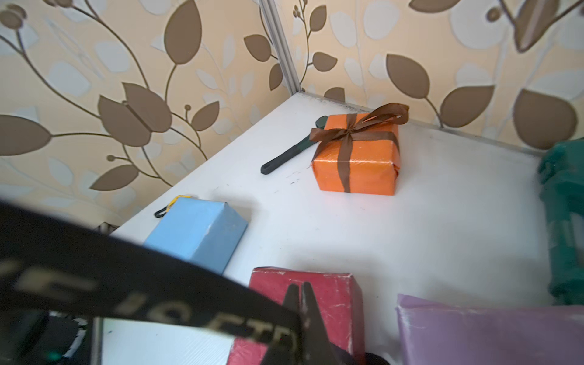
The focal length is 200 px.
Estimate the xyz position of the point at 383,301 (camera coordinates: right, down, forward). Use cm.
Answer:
(11.2, 14.8, 26.4)

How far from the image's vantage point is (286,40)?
66.0 centimetres

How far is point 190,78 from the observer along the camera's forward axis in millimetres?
598

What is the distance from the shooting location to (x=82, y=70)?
1.547ft

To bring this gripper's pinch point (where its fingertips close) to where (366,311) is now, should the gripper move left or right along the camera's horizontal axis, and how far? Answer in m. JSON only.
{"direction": "right", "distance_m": 0.089}

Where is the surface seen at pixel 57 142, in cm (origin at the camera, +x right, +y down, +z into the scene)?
(-58.1, -8.2, 49.6)

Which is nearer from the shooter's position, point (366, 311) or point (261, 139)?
point (366, 311)

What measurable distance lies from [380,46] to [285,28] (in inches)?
13.29

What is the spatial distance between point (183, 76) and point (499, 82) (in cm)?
71.4

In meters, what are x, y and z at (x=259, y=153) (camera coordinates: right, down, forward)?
(-0.107, -0.067, 0.584)

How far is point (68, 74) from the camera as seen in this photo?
0.463 m

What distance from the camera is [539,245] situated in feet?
0.811

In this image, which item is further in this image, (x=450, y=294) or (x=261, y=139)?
(x=261, y=139)

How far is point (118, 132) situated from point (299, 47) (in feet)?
1.854

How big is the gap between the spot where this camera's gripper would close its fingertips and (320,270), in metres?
0.238

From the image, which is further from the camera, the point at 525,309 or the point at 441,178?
the point at 441,178

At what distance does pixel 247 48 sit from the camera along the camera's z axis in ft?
2.144

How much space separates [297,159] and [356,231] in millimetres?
233

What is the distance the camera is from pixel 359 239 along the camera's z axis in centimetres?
32.7

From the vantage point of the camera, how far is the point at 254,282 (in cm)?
25.5

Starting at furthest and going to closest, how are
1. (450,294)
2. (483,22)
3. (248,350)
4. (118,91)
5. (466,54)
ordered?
(118,91)
(466,54)
(483,22)
(450,294)
(248,350)

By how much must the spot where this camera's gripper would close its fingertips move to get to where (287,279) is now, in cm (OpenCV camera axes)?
(-1.2, 6.1, 14.8)

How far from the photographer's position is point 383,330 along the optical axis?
24.6 centimetres

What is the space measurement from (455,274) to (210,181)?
55.2 centimetres

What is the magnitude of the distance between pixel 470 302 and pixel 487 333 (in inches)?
3.47

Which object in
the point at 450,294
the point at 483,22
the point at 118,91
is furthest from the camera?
the point at 118,91

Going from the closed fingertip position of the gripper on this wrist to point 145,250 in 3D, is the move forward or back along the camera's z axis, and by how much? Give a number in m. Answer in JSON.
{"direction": "back", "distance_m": 0.049}
